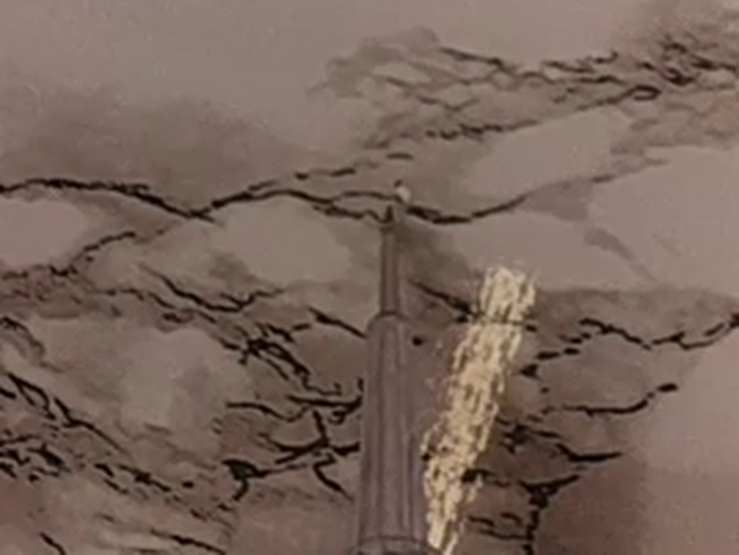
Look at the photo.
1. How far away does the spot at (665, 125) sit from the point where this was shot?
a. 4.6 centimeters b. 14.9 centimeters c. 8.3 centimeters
b
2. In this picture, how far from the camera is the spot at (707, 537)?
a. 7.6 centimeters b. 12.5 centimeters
b
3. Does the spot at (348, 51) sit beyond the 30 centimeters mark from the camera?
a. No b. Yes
a
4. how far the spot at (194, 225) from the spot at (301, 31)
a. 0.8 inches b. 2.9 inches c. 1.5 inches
c
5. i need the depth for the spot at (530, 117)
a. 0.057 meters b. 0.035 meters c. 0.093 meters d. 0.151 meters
d
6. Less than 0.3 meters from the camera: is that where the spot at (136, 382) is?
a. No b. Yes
b
